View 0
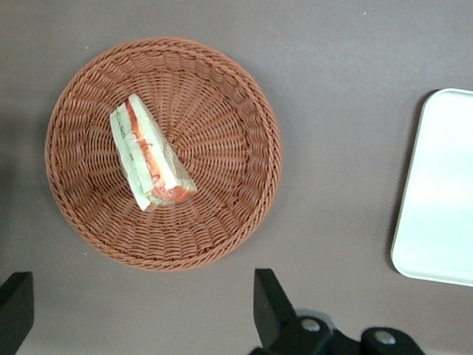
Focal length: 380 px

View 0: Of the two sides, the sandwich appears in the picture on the left.
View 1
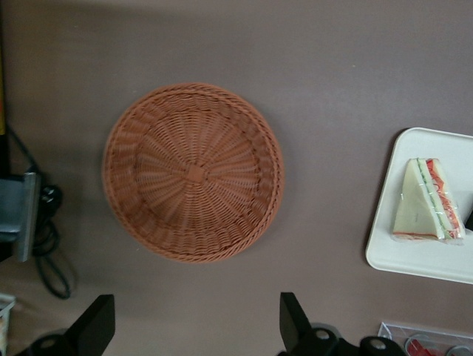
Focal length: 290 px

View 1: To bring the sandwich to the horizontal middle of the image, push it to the left.
